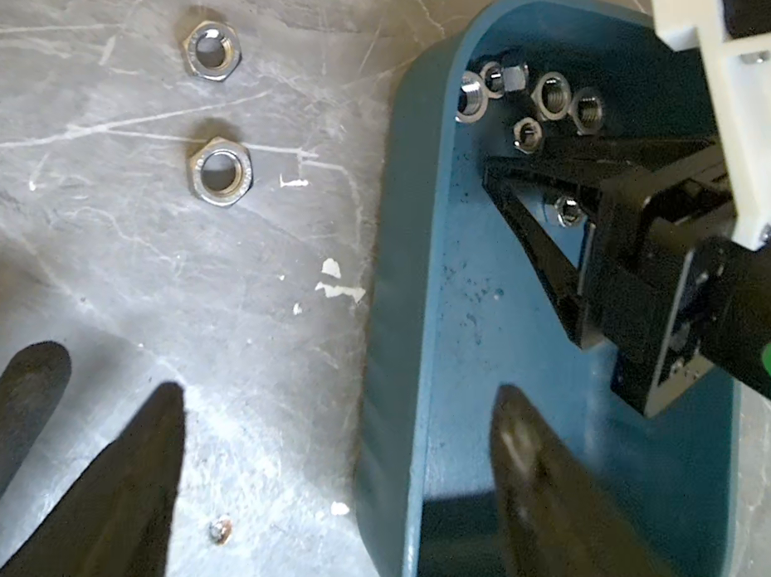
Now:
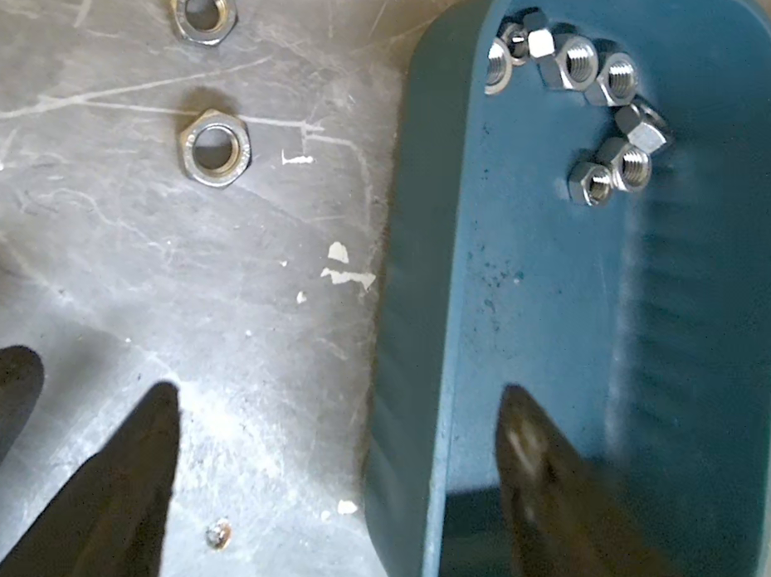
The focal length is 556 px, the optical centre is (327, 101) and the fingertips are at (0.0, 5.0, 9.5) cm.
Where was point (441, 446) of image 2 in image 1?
[419, 453]
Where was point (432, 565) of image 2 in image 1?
[411, 568]
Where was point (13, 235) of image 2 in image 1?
[42, 247]
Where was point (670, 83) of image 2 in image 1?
[634, 114]
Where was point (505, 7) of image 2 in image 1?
[473, 46]
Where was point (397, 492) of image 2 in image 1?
[386, 494]
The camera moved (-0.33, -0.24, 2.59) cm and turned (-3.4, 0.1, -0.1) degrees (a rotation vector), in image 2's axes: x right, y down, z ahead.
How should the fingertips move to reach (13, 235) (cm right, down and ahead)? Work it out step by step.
Match in image 1: (42, 247)
Lens distortion: small
With the camera's turn undone = (42, 247) rotated by (3.4, -0.1, 0.1) degrees = (44, 212)
Shift in x = 44 − 13 = 31 px
Pixels from centre = 44 − 327 = -283 px
Depth = (focal length × move right − pixels from centre × move ahead) / shift = (556 × (-0.33) − (-283) × 2.59) / 31 = (-183.48 − (-732.97)) / 31 = 549.49 / 31 = 17.7 cm
Right of the camera ≈ -10.0 cm
Down from the camera ≈ 4.0 cm
Offset = (right, down, depth) − fingertips = (-10.0, 4.0, 17.7) − (0.0, 5.0, 9.5) = (-10.0, -1.0, 8.2) cm
Between the fingers? no
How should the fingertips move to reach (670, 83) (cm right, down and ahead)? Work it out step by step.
Match in image 1: (634, 114)
Lens distortion: small
With the camera's turn undone = (634, 114) rotated by (3.4, -0.1, 0.1) degrees = (633, 82)
Shift in x = 633 − 670 = -37 px
Pixels from centre = 633 − 327 = 306 px
Depth = (focal length × move right − pixels from centre × move ahead) / shift = (556 × (-0.33) − 306 × 2.59) / (-37) = (-183.48 − 792.54) / (-37) = -976.02 / (-37) = 26.4 cm
Right of the camera = (x − centre x) × depth / focal length = (670 − 327) × 26.4 / 556 = 16.3 cm
Down from the camera = (y − centre y) × depth / focal length = (83 − 101) × 26.4 / 556 = -0.9 cm
Offset = (right, down, depth) − fingertips = (16.3, -0.9, 26.4) − (0.0, 5.0, 9.5) = (16.3, -5.9, 16.9) cm
Between the fingers? no
